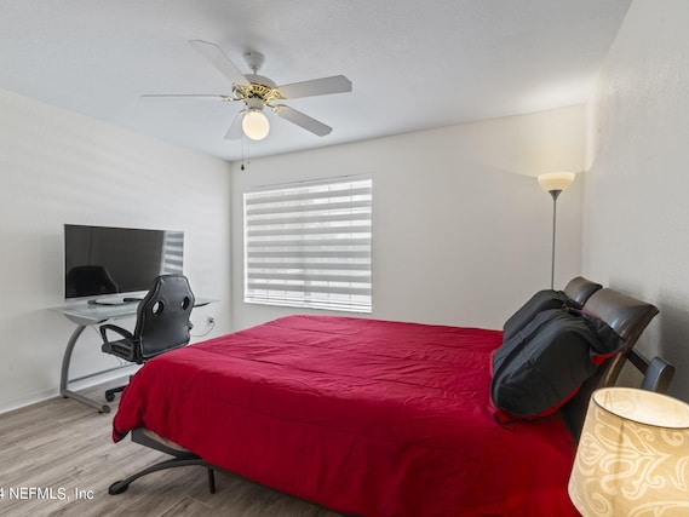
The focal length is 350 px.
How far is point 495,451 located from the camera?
1.12 metres

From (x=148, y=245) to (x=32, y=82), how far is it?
60.7 inches

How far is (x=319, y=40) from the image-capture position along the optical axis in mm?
2103

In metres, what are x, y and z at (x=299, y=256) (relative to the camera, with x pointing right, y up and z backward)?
(-0.56, 0.03, -4.41)

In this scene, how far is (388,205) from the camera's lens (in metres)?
3.83

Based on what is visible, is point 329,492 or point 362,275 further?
point 362,275

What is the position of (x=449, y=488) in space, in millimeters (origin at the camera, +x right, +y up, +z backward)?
(348, -757, -1156)

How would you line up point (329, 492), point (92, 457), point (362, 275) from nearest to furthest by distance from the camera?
point (329, 492), point (92, 457), point (362, 275)

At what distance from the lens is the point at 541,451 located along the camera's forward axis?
1.09 meters

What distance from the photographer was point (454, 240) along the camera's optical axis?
3.50 m

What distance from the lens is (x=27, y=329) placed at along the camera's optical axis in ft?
9.63

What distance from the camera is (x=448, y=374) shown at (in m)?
1.66

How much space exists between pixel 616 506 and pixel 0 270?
3.86 meters

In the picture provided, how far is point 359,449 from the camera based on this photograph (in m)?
1.31

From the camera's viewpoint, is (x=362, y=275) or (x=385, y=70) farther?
(x=362, y=275)

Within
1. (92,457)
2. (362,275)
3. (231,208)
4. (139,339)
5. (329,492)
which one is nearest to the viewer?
(329,492)

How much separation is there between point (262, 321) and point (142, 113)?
272 cm

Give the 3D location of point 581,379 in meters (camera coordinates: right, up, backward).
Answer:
(0.77, -0.39, -1.13)

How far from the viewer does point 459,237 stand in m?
3.48

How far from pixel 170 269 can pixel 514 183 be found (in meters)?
3.64

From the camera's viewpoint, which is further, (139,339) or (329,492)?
(139,339)

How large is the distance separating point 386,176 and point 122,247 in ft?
8.93

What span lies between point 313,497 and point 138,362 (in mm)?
1964
